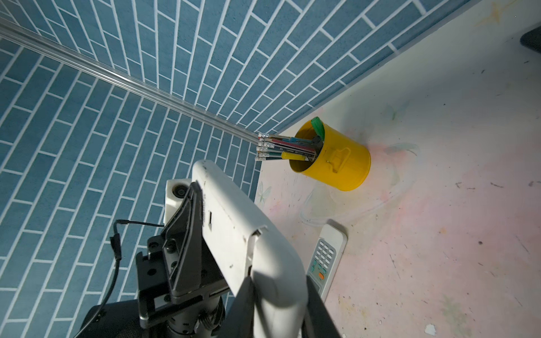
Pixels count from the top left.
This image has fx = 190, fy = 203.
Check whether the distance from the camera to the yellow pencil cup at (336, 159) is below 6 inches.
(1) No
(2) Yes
(1)
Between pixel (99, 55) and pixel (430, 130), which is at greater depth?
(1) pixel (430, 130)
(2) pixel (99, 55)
(2)
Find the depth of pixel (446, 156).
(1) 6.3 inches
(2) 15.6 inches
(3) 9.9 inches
(3)
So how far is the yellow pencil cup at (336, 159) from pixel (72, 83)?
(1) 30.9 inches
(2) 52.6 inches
(1)
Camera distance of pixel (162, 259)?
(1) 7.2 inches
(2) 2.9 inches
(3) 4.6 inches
(1)
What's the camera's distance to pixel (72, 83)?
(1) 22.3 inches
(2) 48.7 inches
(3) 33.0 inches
(1)
